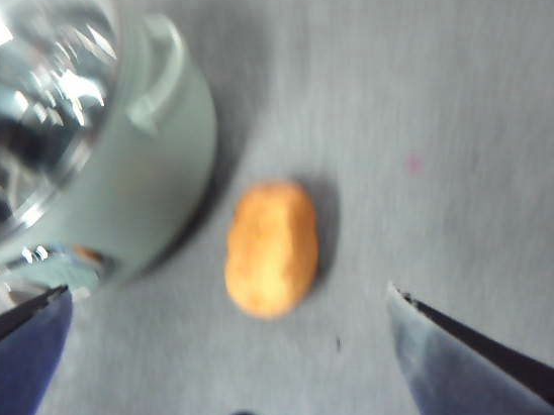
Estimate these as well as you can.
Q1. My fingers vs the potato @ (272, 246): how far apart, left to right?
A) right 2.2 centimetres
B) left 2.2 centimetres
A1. A

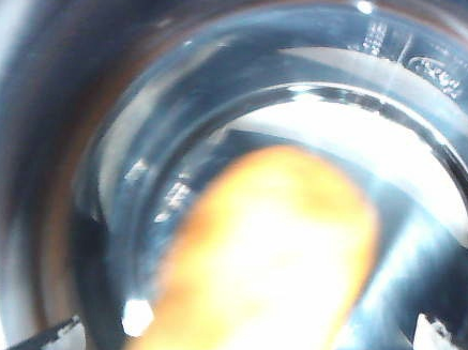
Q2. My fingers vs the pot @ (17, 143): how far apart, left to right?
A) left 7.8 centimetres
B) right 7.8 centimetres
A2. A

